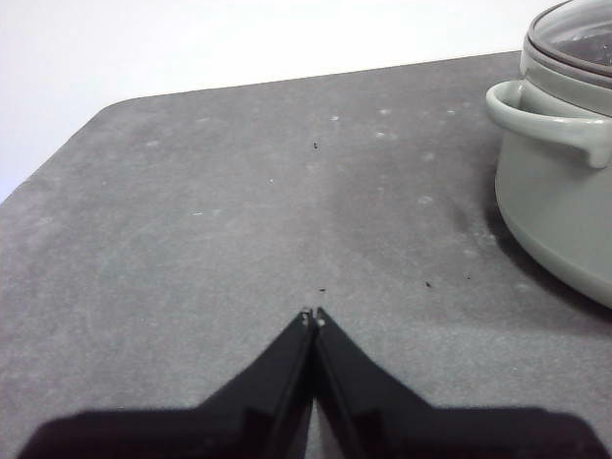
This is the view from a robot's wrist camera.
The image puts the spot at pixel [152, 243] at a depth of 38.3 cm.
The image puts the steamer near [567, 193] at a depth of 23.6 cm.
The image puts the spot at pixel [30, 231] at a depth of 43.1 cm.
The image puts the spot at pixel [211, 399] at a depth of 8.3 cm.
The image puts the spot at pixel [25, 339] at a depth of 30.7 cm.
The image puts the spot at pixel [13, 148] at a depth of 77.7 cm.
The depth at the spot at pixel [361, 181] is 42.8 cm.
Judging by eye, the spot at pixel [46, 97] is 74.0 cm from the camera.
